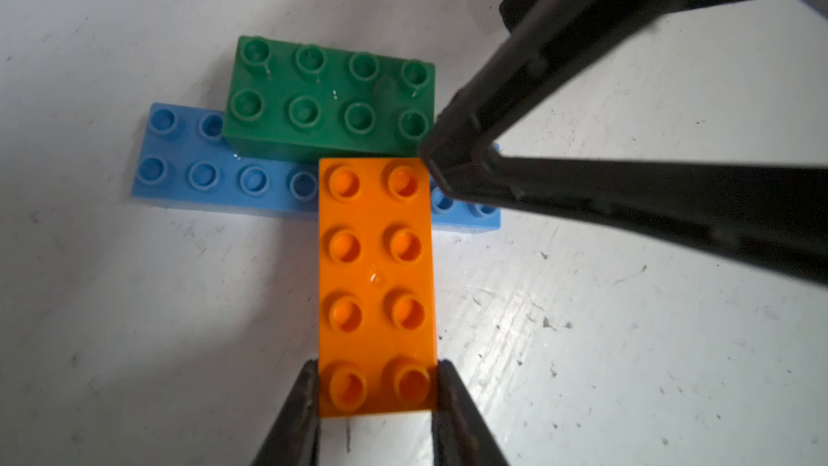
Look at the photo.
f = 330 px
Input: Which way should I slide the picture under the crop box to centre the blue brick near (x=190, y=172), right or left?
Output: right
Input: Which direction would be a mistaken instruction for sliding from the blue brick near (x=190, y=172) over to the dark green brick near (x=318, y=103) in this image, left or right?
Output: left
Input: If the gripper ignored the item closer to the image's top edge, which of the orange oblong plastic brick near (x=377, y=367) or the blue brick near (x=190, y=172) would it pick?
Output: the orange oblong plastic brick
